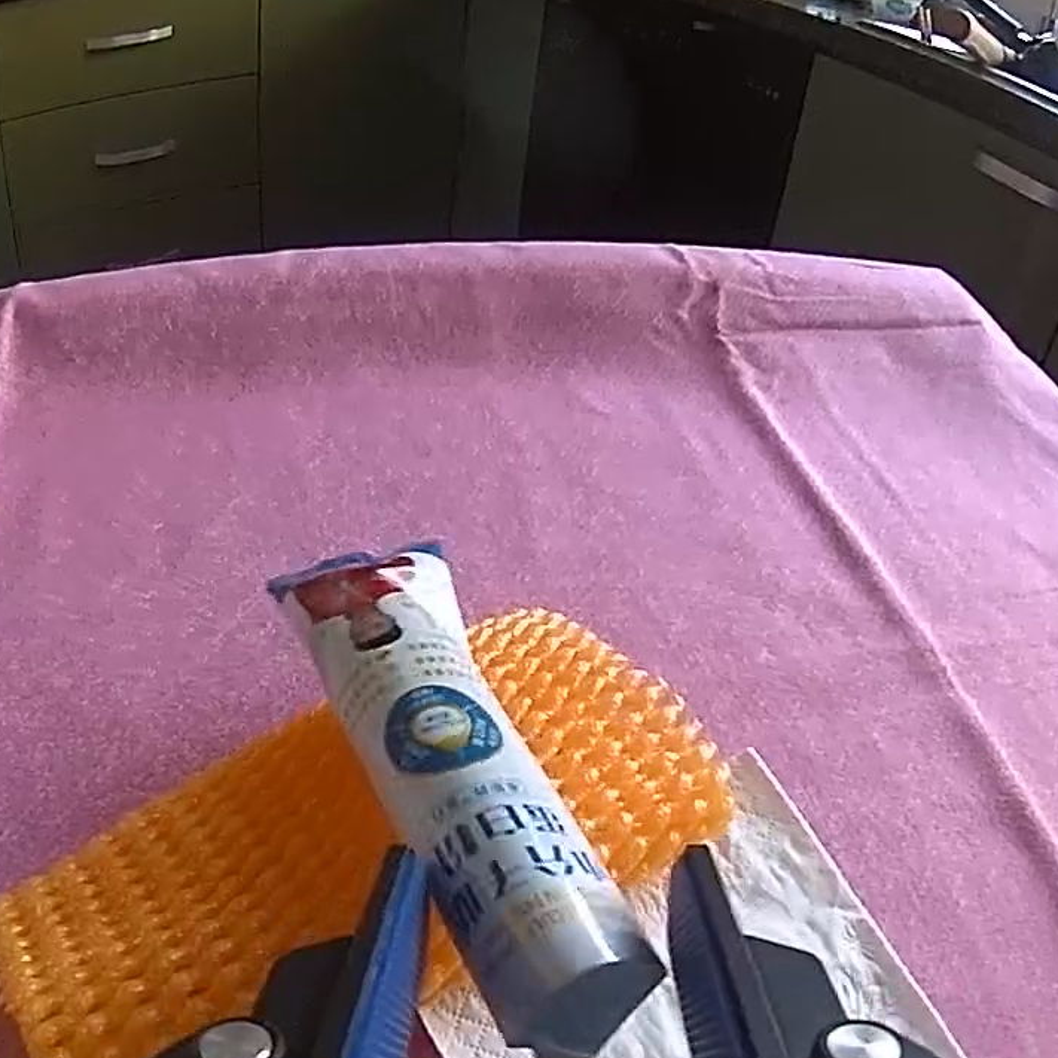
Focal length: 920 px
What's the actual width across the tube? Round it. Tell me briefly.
2 cm
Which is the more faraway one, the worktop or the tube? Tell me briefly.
The worktop is the more distant one.
